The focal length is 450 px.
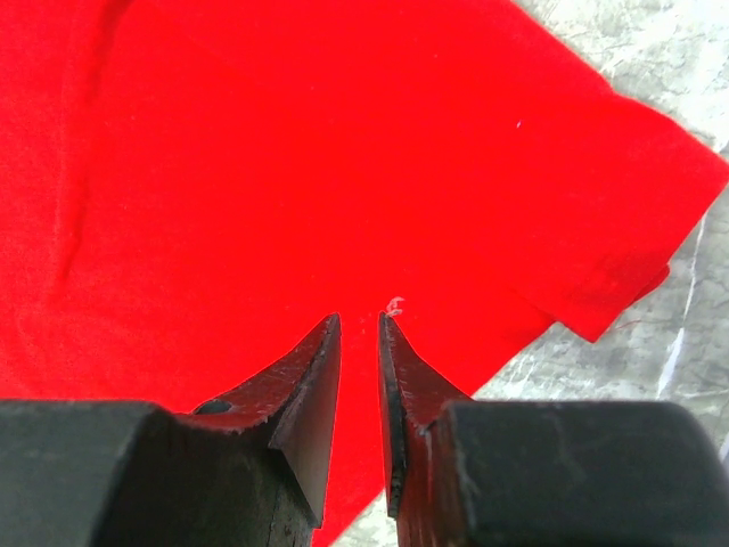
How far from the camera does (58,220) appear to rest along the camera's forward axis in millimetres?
247

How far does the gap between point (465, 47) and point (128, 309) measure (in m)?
0.22

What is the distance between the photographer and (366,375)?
237mm

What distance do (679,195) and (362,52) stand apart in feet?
0.50

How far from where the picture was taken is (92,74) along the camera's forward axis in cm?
23.0

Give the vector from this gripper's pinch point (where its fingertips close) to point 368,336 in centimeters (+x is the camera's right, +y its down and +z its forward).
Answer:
(0.3, 1.6, 8.4)

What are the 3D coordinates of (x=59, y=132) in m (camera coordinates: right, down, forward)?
(-0.169, -0.075, 0.239)

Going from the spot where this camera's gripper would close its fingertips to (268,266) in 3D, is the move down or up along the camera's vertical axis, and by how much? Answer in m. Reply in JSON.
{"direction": "up", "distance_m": 0.021}

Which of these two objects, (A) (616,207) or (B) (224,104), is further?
(B) (224,104)

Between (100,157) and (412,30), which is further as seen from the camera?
(100,157)

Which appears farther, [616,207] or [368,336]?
[368,336]

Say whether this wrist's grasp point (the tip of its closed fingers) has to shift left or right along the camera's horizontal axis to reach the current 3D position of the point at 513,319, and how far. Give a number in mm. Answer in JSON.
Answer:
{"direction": "right", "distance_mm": 74}

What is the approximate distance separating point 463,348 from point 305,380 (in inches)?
5.84

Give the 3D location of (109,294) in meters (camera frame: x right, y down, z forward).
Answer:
(-0.149, 0.013, 0.251)

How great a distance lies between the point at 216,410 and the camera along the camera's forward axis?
7.3cm

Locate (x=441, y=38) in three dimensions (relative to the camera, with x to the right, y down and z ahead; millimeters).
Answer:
(31, -105, 201)

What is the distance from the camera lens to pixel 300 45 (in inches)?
8.27

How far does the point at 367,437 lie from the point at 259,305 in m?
0.09

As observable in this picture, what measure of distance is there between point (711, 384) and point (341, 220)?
19.6cm

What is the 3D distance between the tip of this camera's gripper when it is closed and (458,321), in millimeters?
90

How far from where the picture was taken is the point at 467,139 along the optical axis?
0.21 m

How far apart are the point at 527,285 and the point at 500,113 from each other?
80 millimetres

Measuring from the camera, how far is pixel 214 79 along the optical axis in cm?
22.2

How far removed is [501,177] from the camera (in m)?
0.21

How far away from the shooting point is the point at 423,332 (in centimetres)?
22.8
